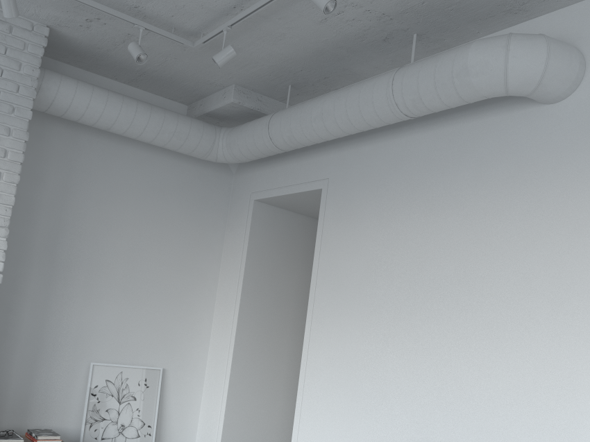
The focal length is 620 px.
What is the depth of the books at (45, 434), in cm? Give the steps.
Opposite edges: (27, 434), (59, 434)
Actual span: about 23.2 cm
Apparent span = 59 - 27 = 32 px
Depth = focal length * actual span / apparent span = 620 * 23.2 / 32 = 449.5 cm
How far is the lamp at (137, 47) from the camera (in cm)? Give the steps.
Opposite edges: (138, 26), (142, 64)
Actual span: about 24.3 cm
Apparent span = sqrt((142 - 138)^2 + (64 - 26)^2) = 38 px
Depth = focal length * actual span / apparent span = 620 * 24.3 / 38 = 396.5 cm
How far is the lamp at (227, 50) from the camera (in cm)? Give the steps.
Opposite edges: (230, 28), (216, 63)
Actual span: about 23.4 cm
Apparent span = sqrt((230 - 216)^2 + (63 - 28)^2) = 38 px
Depth = focal length * actual span / apparent span = 620 * 23.4 / 38 = 381.8 cm
